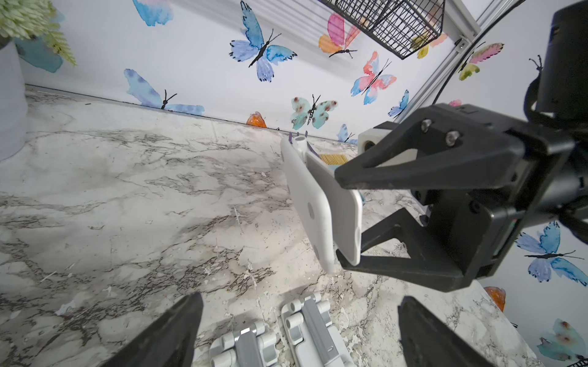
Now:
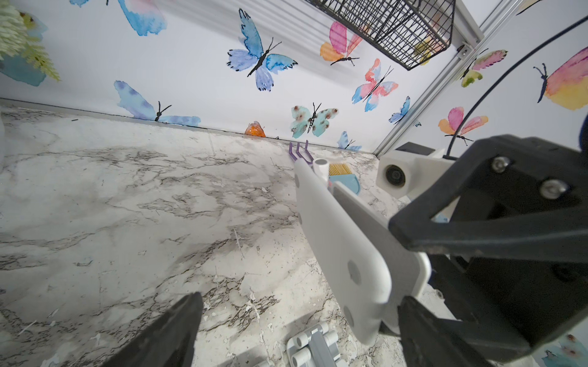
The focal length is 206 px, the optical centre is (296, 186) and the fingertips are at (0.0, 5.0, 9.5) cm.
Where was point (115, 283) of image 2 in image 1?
[124, 246]
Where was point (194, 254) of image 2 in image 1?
[196, 227]
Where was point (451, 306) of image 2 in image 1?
[410, 251]
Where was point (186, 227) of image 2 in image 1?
[189, 202]
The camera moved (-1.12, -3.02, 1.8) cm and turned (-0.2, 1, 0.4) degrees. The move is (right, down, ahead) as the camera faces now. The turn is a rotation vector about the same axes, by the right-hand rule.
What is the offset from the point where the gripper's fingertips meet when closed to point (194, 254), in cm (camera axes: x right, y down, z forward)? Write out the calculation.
Same point in image 1: (196, 227)
Lens distortion: small
Corrected for the turn = (196, 227) rotated by (0.2, -1, -0.4) degrees = (192, 227)
Parallax in y = 227 - 254 = -27 px
Pixels from centre = 227 - 186 = 41 px
Depth = (focal length * move down - pixels from centre * move ahead) / parallax = (206 * (-3.02) - 41 * 1.8) / (-27) = (-622.12 - 73.8) / (-27) = -695.92 / (-27) = 25.8 cm
Right of the camera: about -12.9 cm
Down from the camera: about 8.0 cm
From the fingertips = (right, down, depth) - fingertips = (-12.9, 8.0, 25.8) - (0.0, 5.0, 9.5) = (-12.9, 3.0, 16.3) cm
Between the fingers? no
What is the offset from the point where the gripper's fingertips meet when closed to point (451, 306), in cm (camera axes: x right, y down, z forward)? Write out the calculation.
Same point in image 1: (410, 251)
Lens distortion: small
Corrected for the turn = (410, 251) rotated by (0.2, -1, -0.4) degrees = (406, 249)
Parallax in y = 249 - 306 = -57 px
Pixels from centre = 249 - 186 = 63 px
Depth = (focal length * move down - pixels from centre * move ahead) / parallax = (206 * (-3.02) - 63 * 1.8) / (-57) = (-622.12 - 113.4) / (-57) = -735.52 / (-57) = 12.9 cm
Right of the camera: about 9.7 cm
Down from the camera: about 7.0 cm
From the fingertips = (right, down, depth) - fingertips = (9.7, 7.0, 12.9) - (0.0, 5.0, 9.5) = (9.7, 2.0, 3.4) cm
Between the fingers? no
